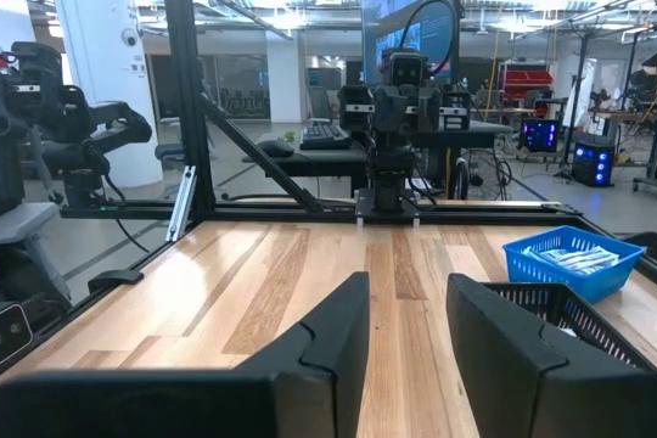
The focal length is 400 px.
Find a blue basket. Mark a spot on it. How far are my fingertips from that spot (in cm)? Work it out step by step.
Where the fingertips would meet: pixel (410, 288), depth ~ 10.9 cm
Blue basket: pixel (596, 285), depth ~ 44.7 cm
Ahead = object depth - fingertip depth = 44.7 - 10.9 = 33.8 cm
Right of the fingertips ~ 24.5 cm
Down from the fingertips ~ 5.5 cm
Straight-line distance = sqrt(ahead**2 + right**2 + down**2) = sqrt(33.8**2 + 24.5**2 + 5.5**2) = 42.1 cm
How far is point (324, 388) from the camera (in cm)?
5.3
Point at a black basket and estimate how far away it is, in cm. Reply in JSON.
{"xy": [548, 299], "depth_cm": 41.7}
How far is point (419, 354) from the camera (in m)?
0.38
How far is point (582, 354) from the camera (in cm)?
6.3
